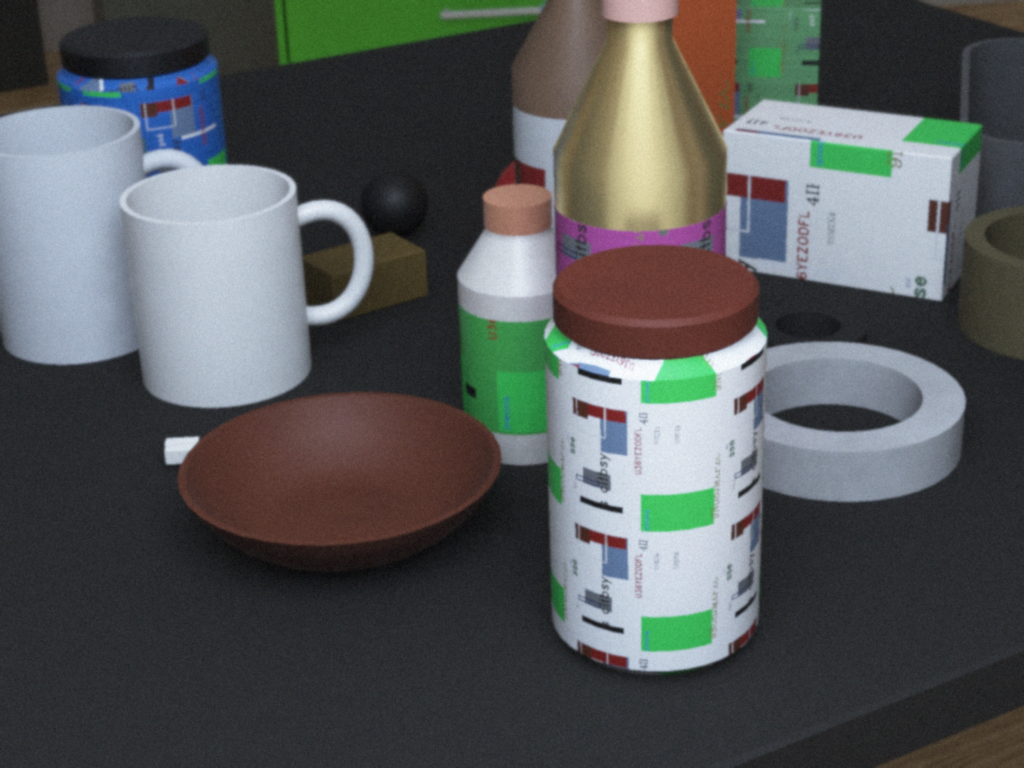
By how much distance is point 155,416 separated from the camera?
887 millimetres

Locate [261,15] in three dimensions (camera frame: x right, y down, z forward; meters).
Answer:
(-0.505, -0.743, 3.720)

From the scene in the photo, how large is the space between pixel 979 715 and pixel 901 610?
0.049 metres

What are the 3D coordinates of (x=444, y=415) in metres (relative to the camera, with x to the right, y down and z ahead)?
(-0.030, 0.014, 0.811)

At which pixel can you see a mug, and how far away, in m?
(69, 231), 0.914 m

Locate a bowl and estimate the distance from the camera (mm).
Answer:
(340, 478), 814 mm

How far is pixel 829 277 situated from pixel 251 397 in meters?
0.325

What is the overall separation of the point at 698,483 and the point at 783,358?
0.786 ft

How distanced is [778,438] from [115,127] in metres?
0.398

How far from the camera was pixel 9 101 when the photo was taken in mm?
3773

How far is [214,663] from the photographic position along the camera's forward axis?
0.695 metres

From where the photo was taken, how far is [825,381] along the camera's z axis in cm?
87.1

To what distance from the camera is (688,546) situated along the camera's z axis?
25.57 inches

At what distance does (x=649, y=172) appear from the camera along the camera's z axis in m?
0.708

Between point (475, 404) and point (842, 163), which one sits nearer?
point (475, 404)

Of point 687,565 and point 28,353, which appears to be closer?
point 687,565

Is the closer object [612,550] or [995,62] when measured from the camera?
[612,550]

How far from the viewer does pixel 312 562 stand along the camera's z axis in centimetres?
72.0

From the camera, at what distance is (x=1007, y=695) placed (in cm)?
69.4
